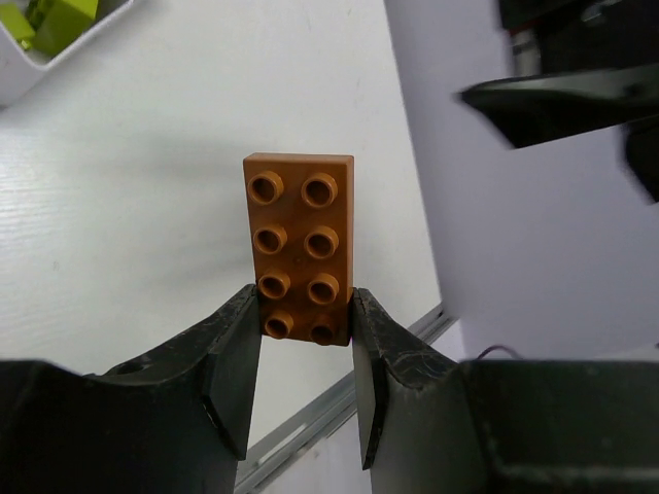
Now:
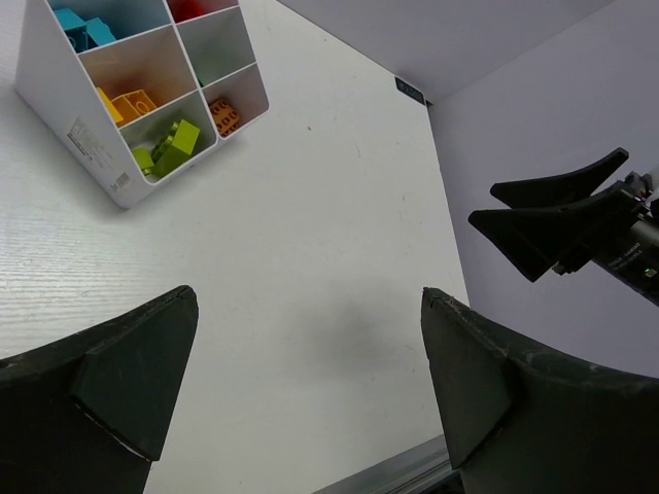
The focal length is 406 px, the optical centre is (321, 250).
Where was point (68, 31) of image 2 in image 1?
out of view
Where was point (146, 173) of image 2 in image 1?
[25, 48]
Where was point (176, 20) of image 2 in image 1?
out of view
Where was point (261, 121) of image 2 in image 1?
out of view
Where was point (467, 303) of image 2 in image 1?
[419, 198]
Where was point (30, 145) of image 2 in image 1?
out of view
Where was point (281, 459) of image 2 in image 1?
[255, 390]
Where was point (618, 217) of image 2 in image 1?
out of view
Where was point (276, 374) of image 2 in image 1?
hidden
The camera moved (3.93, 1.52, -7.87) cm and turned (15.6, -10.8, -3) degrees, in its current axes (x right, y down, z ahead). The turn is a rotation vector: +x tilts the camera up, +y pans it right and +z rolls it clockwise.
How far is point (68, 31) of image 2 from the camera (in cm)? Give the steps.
In image 1: out of view, so can't triangulate
Depth ≈ 29.8 cm
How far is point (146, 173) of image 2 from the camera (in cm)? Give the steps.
In image 1: (25, 48)
Lens distortion: small
Corrected for the turn = (25, 48) rotated by (-15.6, 10.8, 3) degrees = (154, 175)
Disparity in x = 154 - 146 = 8 px, too small to triangulate
Depth ≈ 38.2 cm
